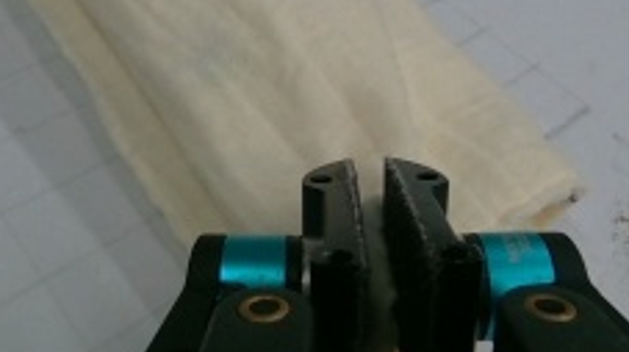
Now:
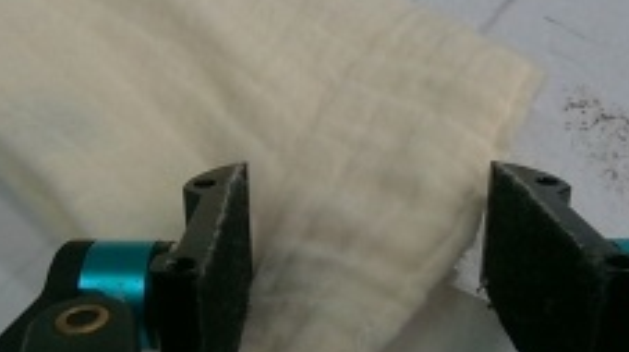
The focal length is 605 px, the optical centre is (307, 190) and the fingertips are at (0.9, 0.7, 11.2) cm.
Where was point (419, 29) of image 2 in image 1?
[488, 112]
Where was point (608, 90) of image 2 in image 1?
out of view
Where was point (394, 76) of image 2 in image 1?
[446, 143]
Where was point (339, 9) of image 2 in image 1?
[431, 78]
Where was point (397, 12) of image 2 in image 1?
[478, 94]
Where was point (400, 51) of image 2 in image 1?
[462, 125]
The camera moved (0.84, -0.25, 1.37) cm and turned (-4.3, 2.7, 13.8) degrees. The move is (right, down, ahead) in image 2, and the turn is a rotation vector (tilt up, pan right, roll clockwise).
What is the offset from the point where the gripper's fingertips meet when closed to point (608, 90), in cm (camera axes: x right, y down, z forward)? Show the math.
Same point in image 1: out of view, so can't triangulate
Depth by eye ≈ 14.1 cm
Right of the camera = (x − centre x) × depth / focal length = (608 − 307) × 14.1 / 605 = 7.0 cm
Down from the camera = (y − centre y) × depth / focal length = (90 − 190) × 14.1 / 605 = -2.3 cm
Offset = (right, down, depth) − fingertips = (7.0, -2.3, 14.1) − (0.9, 0.7, 11.2) = (6.1, -3.0, 2.9) cm
If I closed now, would that point be between the fingertips? no
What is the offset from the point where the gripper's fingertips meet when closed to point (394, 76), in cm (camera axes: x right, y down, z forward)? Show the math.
Same point in image 1: (446, 143)
Lens distortion: small
Without the rotation = (446, 143) rotated by (4.3, -2.7, -13.8) degrees = (397, 69)
Shift in y = 69 − 76 = -7 px, too small to triangulate
Depth by eye ≈ 12.4 cm
Right of the camera = (x − centre x) × depth / focal length = (394 − 307) × 12.4 / 605 = 1.8 cm
Down from the camera = (y − centre y) × depth / focal length = (76 − 190) × 12.4 / 605 = -2.3 cm
Offset = (right, down, depth) − fingertips = (1.8, -2.3, 12.4) − (0.9, 0.7, 11.2) = (0.9, -3.0, 1.2) cm
If I closed now, would that point be between the fingertips? no
